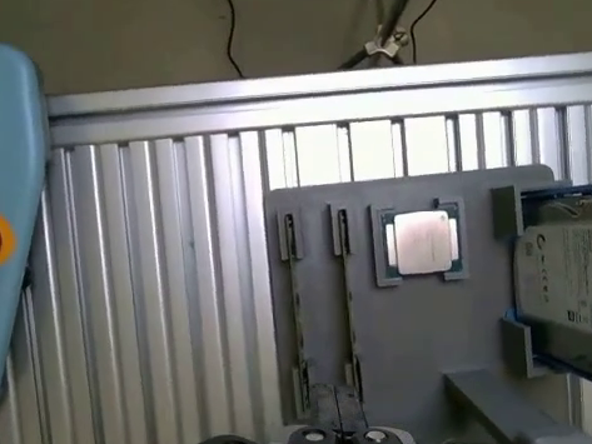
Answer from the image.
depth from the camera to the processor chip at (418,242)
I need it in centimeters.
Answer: The z-distance from the camera to the processor chip at (418,242) is 33.9 centimeters.
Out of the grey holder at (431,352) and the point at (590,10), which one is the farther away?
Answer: When the grey holder at (431,352) and the point at (590,10) are compared by camera distance, the farther is the point at (590,10).
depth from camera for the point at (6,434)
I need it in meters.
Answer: The point at (6,434) sits 0.354 meters from the camera.
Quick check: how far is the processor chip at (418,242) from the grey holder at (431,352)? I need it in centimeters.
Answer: The Euclidean distance from the processor chip at (418,242) to the grey holder at (431,352) measures 8.2 centimeters.
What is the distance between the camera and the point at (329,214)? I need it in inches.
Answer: The depth of the point at (329,214) is 13.9 inches.
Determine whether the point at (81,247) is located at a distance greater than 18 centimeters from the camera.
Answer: Yes
